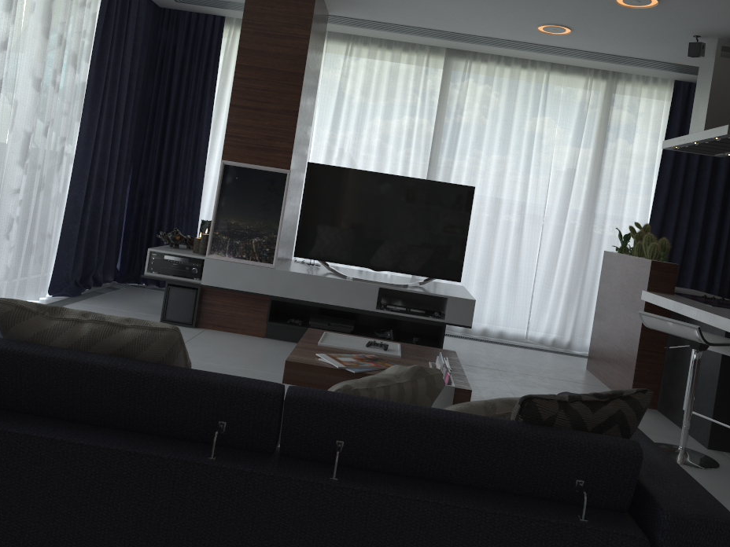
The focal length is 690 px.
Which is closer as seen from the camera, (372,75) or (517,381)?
(517,381)

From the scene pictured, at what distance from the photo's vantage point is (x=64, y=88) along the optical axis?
4865 millimetres

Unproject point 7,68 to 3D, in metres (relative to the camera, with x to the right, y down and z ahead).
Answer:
(-2.16, -1.23, 4.11)

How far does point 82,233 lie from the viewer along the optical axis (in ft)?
18.3

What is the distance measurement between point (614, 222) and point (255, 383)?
530cm

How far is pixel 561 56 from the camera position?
5776 mm

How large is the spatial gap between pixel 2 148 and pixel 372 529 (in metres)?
3.76

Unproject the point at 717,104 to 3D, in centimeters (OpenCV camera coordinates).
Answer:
(244, -117, 471)

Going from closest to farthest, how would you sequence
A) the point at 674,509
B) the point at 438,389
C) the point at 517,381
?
1. the point at 674,509
2. the point at 438,389
3. the point at 517,381

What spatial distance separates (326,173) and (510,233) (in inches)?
83.5

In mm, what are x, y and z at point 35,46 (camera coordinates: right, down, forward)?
(-2132, -1463, 4380)

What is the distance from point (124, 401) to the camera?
5.40ft

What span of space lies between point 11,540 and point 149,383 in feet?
1.45

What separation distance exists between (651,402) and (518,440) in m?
3.44

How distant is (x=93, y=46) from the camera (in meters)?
5.12

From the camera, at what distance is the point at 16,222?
4.58 meters

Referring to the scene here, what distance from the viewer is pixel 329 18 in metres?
5.66

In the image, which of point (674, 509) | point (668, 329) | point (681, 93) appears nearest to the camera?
point (674, 509)

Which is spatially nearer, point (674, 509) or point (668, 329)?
point (674, 509)

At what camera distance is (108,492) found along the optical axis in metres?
1.58

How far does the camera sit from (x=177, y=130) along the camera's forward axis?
6.25 meters

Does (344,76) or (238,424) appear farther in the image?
(344,76)

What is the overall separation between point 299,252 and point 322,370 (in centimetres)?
217
